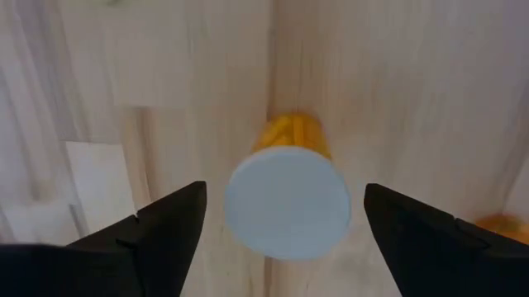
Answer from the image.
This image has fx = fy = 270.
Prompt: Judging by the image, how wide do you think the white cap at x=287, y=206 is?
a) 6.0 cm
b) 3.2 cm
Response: b

